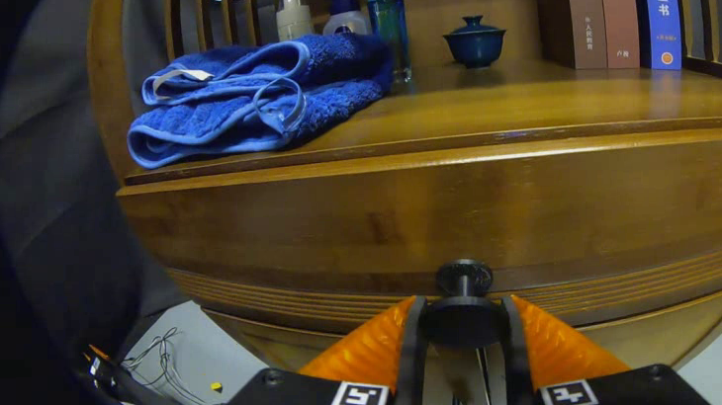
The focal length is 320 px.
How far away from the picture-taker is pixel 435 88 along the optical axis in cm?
24.7

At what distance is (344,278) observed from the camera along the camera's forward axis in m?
0.160

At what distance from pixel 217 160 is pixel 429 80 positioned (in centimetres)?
21.7

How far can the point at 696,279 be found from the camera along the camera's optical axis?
101 millimetres

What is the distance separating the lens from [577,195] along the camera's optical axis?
10.5 cm

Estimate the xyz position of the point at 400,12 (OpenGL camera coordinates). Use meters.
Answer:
(0.025, 0.227, -0.286)

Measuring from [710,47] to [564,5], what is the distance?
16.4cm

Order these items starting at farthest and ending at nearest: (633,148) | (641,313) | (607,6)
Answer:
1. (607,6)
2. (641,313)
3. (633,148)

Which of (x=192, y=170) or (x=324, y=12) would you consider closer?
(x=192, y=170)

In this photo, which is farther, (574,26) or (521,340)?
(574,26)

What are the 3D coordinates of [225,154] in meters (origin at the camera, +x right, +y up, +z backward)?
(-0.086, 0.030, -0.185)

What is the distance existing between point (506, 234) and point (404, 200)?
0.150 feet

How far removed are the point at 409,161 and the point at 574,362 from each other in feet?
0.335

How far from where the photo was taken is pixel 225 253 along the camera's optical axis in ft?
0.602

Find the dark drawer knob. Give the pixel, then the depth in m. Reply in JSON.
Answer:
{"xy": [464, 279], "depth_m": 0.129}

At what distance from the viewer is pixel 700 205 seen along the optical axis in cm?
8.5

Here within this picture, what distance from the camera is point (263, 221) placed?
0.517 ft

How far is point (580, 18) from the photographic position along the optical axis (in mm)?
199
